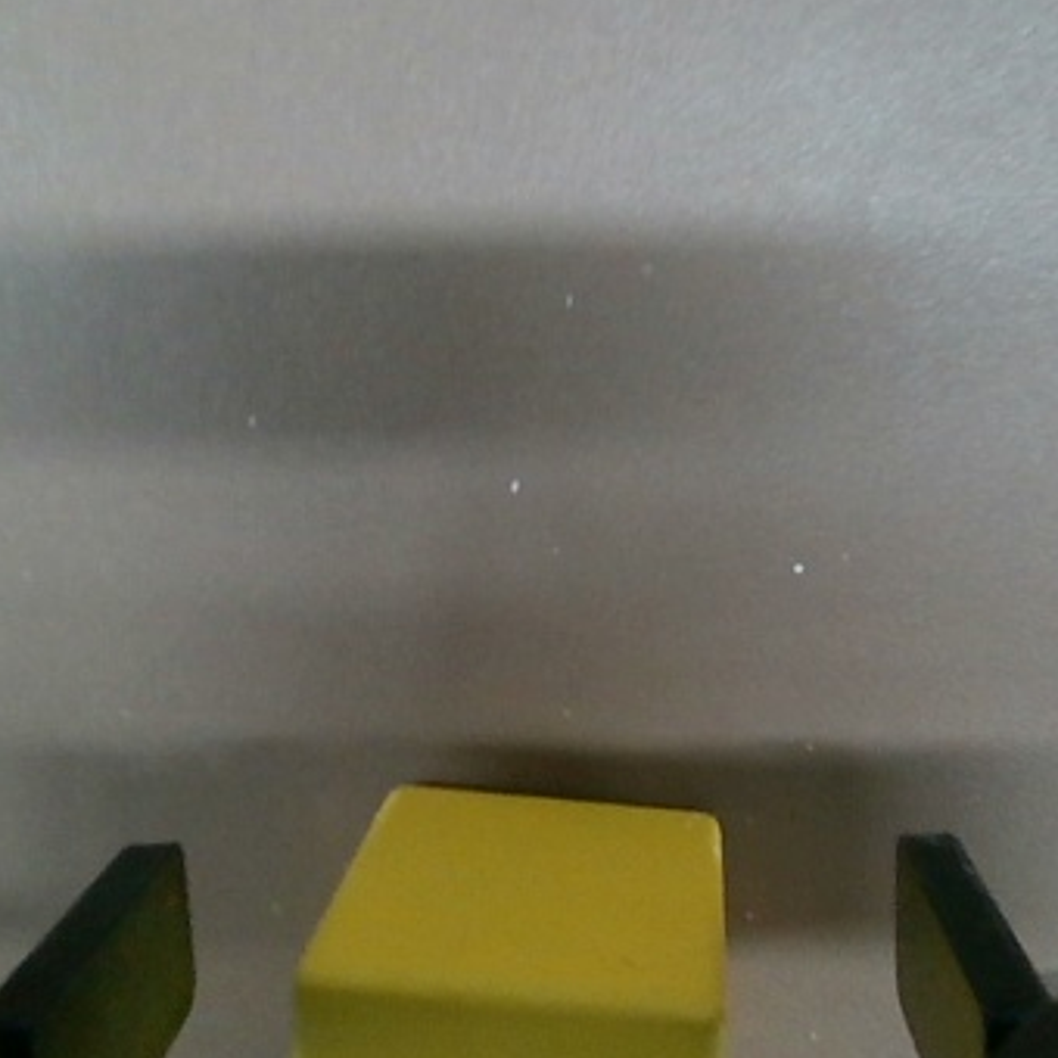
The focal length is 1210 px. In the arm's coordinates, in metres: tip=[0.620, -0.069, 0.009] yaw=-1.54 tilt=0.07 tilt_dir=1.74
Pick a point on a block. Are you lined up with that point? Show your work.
Block: at (514, 959)
Where the gripper would land: (544, 866)
Offset right in the picture ≈ 0.000 m
Offset up in the picture ≈ 0.001 m
Picture right, in the arm's axes = (cos(yaw), sin(yaw)) = (cos(-1.54), sin(-1.54)) = (0.031, -1.000)
Picture up, in the arm's axes = (-sin(yaw), cos(yaw)) = (1.000, 0.031)
Move = offset right × picture right + offset up × picture up = 0.000 × (0.031, -1.000) + 0.001 × (1.000, 0.031) = (0.001, 0.000) m
Goal = tip + move = (0.620, -0.069) + (0.001, 0.000) = (0.621, -0.069) m
Length of the move = √(0.001² + 0.000²) = 0.001 m
Lined up (within 0.02 m)? 0.001 < 0.02, so yes
